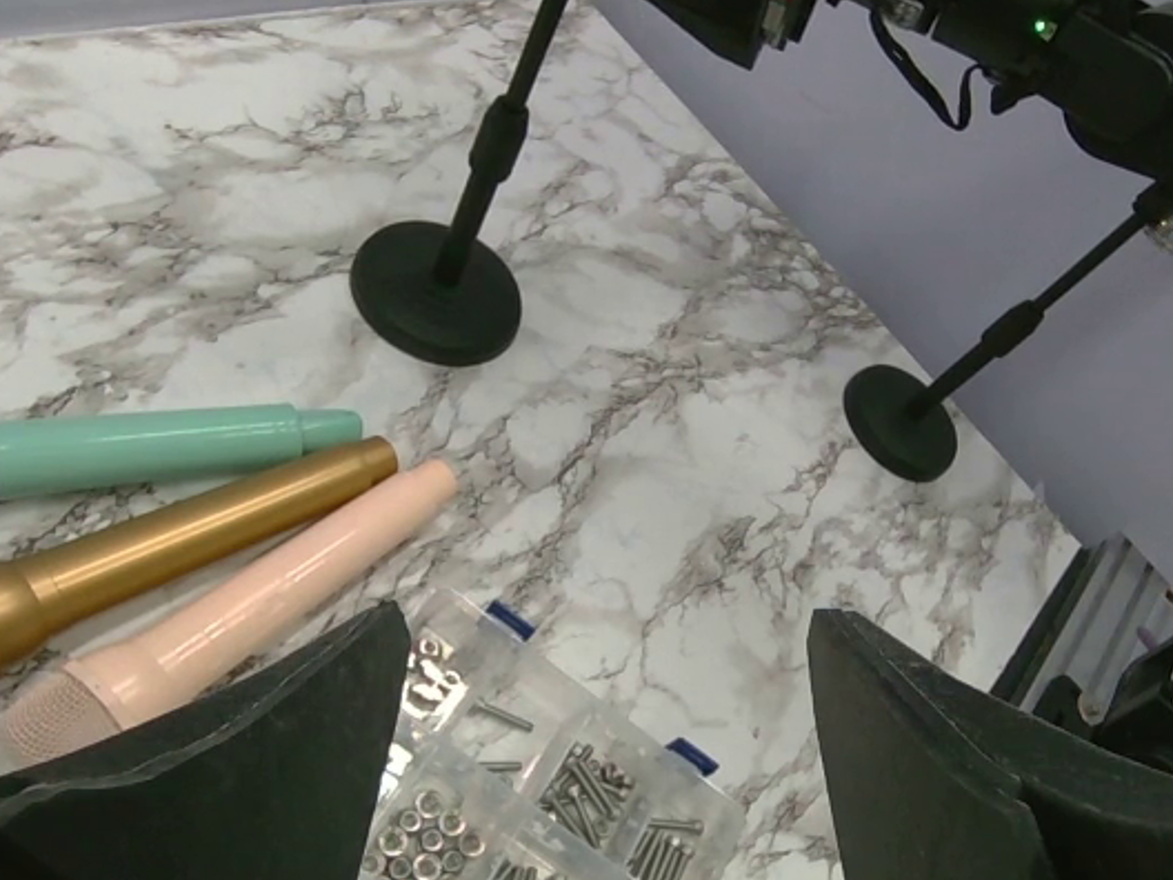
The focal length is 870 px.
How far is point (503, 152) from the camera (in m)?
0.47
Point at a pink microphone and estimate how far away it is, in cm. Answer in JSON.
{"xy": [147, 674], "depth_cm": 34.7}
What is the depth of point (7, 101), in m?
0.49
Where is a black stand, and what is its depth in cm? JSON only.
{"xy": [434, 290], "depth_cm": 54.8}
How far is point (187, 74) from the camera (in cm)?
56.0
